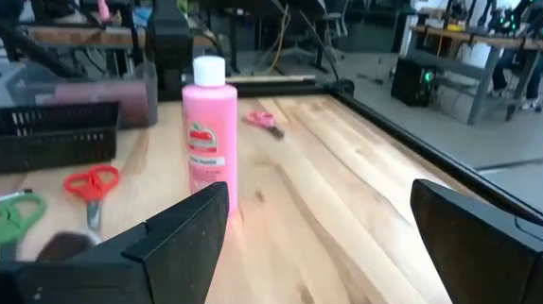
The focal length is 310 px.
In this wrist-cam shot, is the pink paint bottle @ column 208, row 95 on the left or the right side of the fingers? left
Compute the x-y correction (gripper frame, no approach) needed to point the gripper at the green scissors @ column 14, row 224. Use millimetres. left 281 millimeters, down 116 millimeters
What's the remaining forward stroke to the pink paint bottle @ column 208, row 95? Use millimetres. 168 millimeters
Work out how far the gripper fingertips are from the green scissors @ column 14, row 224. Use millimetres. 338 millimeters
